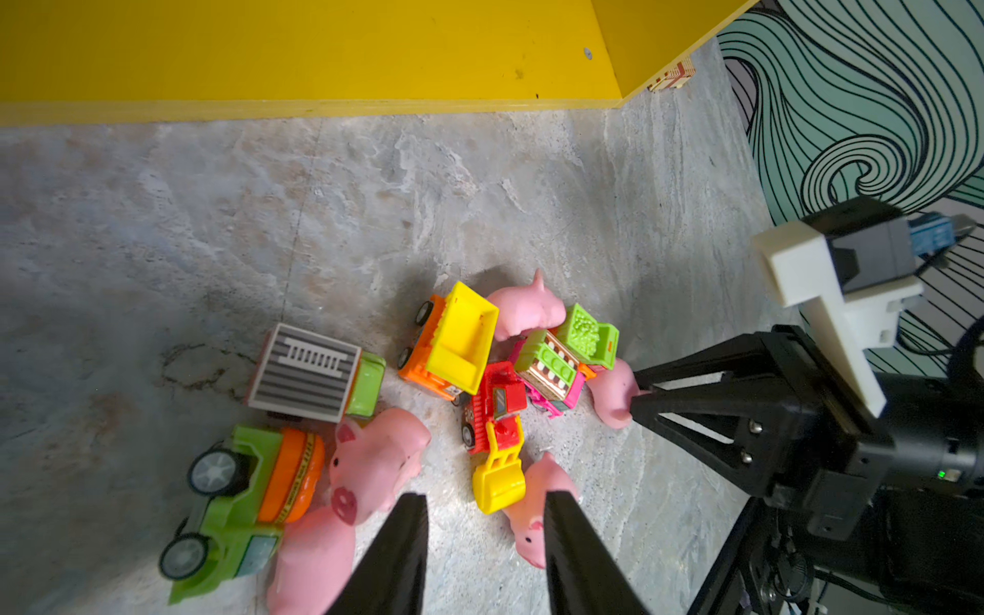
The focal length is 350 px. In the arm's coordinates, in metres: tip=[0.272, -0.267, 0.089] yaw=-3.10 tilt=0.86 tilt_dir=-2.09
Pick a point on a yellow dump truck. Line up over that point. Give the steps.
Yellow dump truck: pixel (452, 342)
Spot straight below the gripper: (415, 473)
Offset right in the image ~ 0.014 m
Offset up in the image ~ 0.050 m
Image right, in the arm's axes = (cos(yaw), sin(yaw)) = (cos(-3.10), sin(-3.10)) = (-0.999, -0.042)
Image up, in the arm's axes = (-sin(yaw), cos(yaw)) = (0.042, -0.999)
Move = offset right * image right + offset up * image up = 0.014 * (-0.999, -0.042) + 0.050 * (0.042, -0.999) = (-0.012, -0.051) m
New position = tip + move = (0.272, -0.267) + (-0.012, -0.051) = (0.260, -0.318) m
Distance to move = sqrt((-0.012)**2 + (-0.051)**2) = 0.052 m
Lined up already (within 0.02 m)? 0.052 >= 0.02, so no
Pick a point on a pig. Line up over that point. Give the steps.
Pig: pixel (531, 510)
Spot straight below the gripper: (415, 473)
Offset right in the image ~ 0.064 m
Offset up in the image ~ -0.024 m
Image right, in the arm's axes = (cos(yaw), sin(yaw)) = (cos(-3.10), sin(-3.10)) = (-0.999, -0.042)
Image up, in the arm's axes = (-sin(yaw), cos(yaw)) = (0.042, -0.999)
Move = offset right * image right + offset up * image up = 0.064 * (-0.999, -0.042) + (-0.024) * (0.042, -0.999) = (-0.065, 0.021) m
New position = tip + move = (0.272, -0.267) + (-0.065, 0.021) = (0.207, -0.246) m
Distance to move = sqrt((-0.065)**2 + 0.021**2) = 0.068 m
Lined up already (within 0.02 m)? 0.068 >= 0.02, so no
